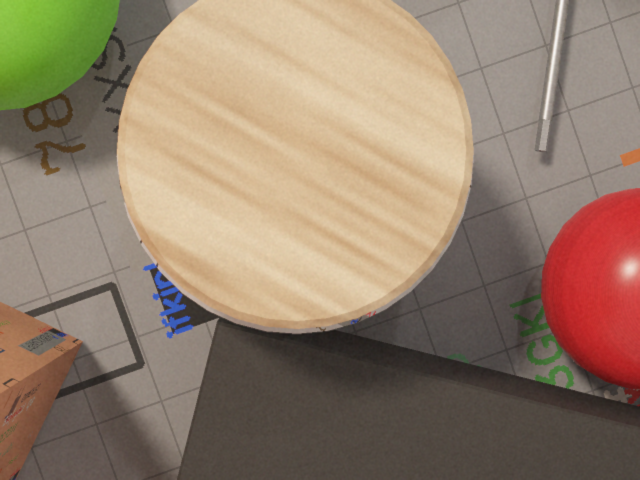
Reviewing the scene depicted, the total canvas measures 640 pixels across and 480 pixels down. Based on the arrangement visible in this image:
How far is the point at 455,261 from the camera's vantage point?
1.036 feet

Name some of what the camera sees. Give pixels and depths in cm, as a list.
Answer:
- jar (295,158): 20.9 cm

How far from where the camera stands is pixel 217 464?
26.5 centimetres

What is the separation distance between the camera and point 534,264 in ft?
1.038

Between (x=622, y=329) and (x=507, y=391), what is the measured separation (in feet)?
0.118

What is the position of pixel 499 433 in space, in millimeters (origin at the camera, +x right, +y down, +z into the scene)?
(49, 53, 266)

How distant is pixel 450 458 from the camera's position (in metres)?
0.266

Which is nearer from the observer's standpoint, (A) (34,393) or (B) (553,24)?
(A) (34,393)

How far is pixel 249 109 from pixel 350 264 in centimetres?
4.0

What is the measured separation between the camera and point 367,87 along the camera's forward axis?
20.9 cm

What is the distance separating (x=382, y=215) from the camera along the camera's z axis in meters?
0.210

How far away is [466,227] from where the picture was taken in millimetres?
315

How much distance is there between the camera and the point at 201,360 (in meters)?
0.315

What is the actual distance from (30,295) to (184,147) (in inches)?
5.04

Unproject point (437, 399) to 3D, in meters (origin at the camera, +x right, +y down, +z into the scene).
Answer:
(0.032, 0.044, 0.266)

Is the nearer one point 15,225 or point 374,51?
point 374,51

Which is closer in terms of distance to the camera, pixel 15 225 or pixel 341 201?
pixel 341 201

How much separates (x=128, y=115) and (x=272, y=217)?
0.038 metres
